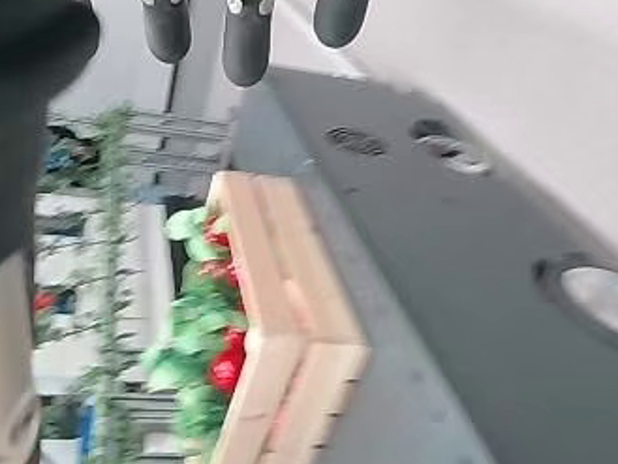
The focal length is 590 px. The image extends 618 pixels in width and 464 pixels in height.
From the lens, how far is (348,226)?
886 mm

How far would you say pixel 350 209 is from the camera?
0.925 metres

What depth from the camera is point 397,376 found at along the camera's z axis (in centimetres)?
75.0

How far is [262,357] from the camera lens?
0.765 m

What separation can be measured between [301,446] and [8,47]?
87.6 centimetres

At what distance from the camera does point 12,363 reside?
7.3 centimetres

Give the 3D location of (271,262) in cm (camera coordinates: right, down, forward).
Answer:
(-5.5, 4.4, 88.2)

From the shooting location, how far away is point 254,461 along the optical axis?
2.861ft

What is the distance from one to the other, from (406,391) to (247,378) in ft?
0.627

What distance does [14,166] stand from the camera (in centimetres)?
5.9

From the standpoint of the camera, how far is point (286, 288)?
843 millimetres

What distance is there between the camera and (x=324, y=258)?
3.036 ft

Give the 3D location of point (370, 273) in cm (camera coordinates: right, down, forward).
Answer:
(7.6, 5.2, 81.8)

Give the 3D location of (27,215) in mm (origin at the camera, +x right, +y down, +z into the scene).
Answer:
(-33, -2, 66)
